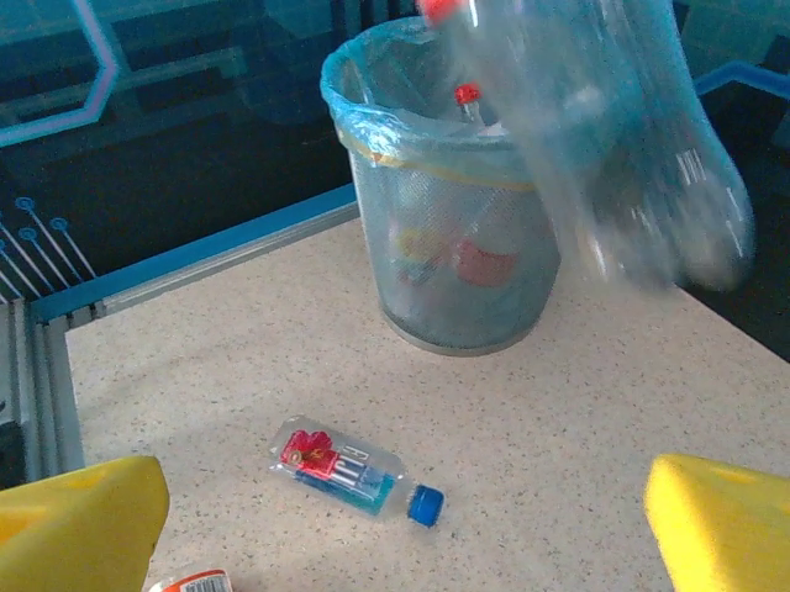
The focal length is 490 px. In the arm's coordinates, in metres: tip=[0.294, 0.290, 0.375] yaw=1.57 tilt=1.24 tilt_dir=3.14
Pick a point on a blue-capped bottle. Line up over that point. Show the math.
Blue-capped bottle: at (340, 469)
Where the gripper would land: below the image
Gap right in the image ≈ -0.059 m
Gap up in the image ≈ 0.149 m
Image right, in the arm's axes = (cos(yaw), sin(yaw)) = (cos(1.57), sin(1.57)) = (0.001, 1.000)
Image up, in the arm's axes = (-sin(yaw), cos(yaw)) = (-1.000, 0.001)
Move = gap right × image right + gap up × image up = -0.059 × (0.001, 1.000) + 0.149 × (-1.000, 0.001) = (-0.149, -0.059) m
Goal = tip + move = (0.294, 0.290) + (-0.149, -0.059) = (0.145, 0.231) m
Length of the move = √((-0.149)² + (-0.059)²) = 0.160 m
Already lined up (within 0.02 m)? 0.160 ≥ 0.02, so no
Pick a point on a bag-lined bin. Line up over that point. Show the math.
Bag-lined bin: at (449, 234)
Where the gripper would land: below the image
Gap right in the image ≈ 0.038 m
Gap up in the image ≈ 0.272 m
Image right, in the arm's axes = (cos(yaw), sin(yaw)) = (cos(1.57), sin(1.57)) = (0.001, 1.000)
Image up, in the arm's axes = (-sin(yaw), cos(yaw)) = (-1.000, 0.001)
Move = gap right × image right + gap up × image up = 0.038 × (0.001, 1.000) + 0.272 × (-1.000, 0.001) = (-0.272, 0.038) m
Goal = tip + move = (0.294, 0.290) + (-0.272, 0.038) = (0.022, 0.328) m
Length of the move = √((-0.272)² + 0.038²) = 0.275 m
Already lined up (within 0.02 m)? 0.275 ≥ 0.02, so no
